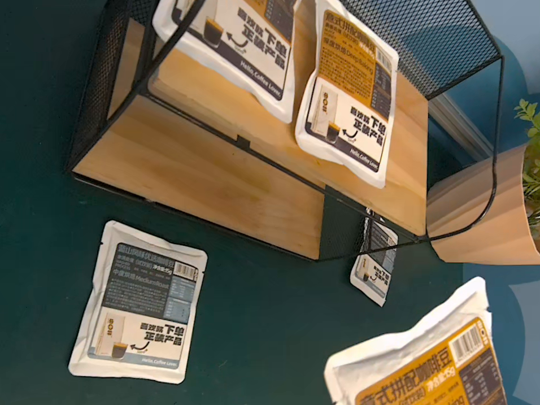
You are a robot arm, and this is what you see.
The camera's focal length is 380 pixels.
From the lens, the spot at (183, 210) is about 15 inches away.
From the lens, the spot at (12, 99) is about 13 inches away.
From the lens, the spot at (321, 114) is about 11 inches away.
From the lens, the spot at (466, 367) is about 6 inches away.
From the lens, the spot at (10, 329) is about 12 inches away.
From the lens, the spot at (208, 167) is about 16 inches away.
